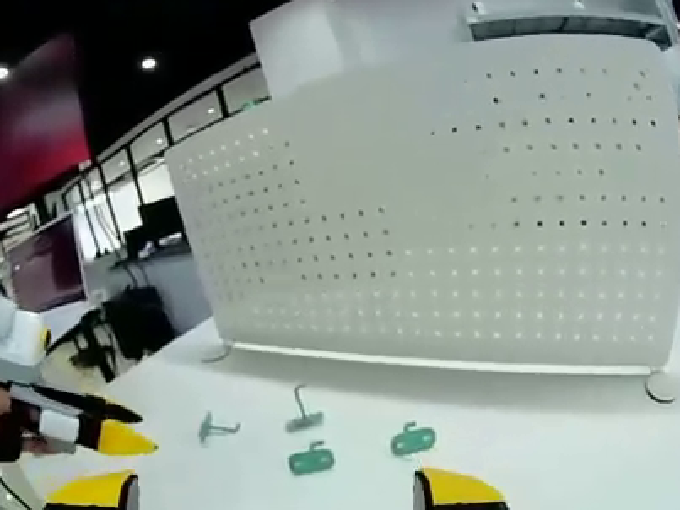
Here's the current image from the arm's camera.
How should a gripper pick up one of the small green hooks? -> Close the fingers gently around its thicker green base and lift it straight up.
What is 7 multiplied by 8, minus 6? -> 50
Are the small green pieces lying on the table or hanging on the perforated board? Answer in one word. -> Table
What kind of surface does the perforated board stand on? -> It stands on a smooth white tabletop.
What is the direct line distance between pixel (x=360, y=392) and pixel (x=431, y=117), in centimeters? -> About 33.0cm
